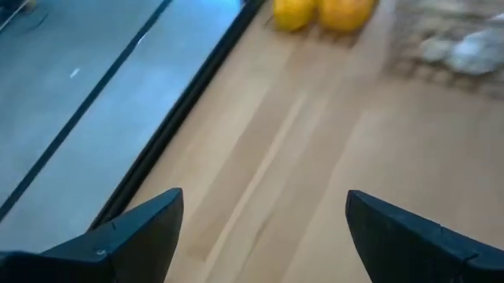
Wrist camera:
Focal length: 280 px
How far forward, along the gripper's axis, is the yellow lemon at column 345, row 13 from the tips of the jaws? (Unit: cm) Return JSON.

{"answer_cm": 36.6}

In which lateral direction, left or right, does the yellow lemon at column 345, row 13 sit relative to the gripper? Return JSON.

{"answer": "right"}

